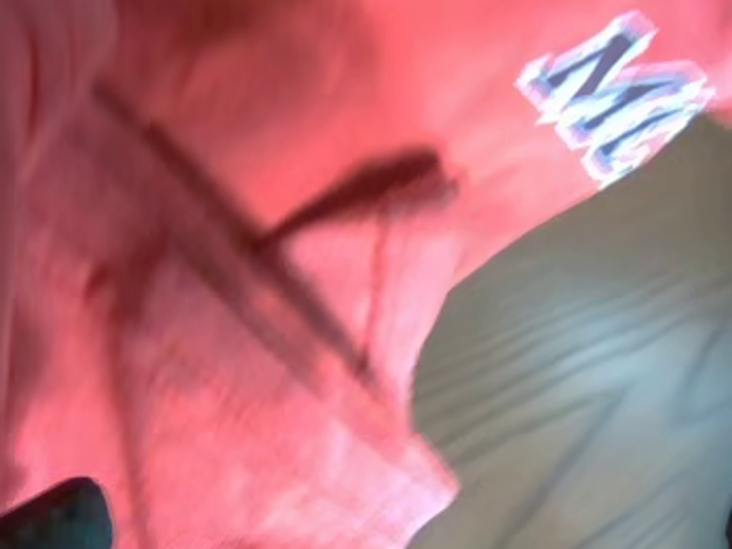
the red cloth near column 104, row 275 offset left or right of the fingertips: left 63 millimeters
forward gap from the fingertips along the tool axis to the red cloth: 52 millimeters
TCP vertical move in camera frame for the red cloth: up
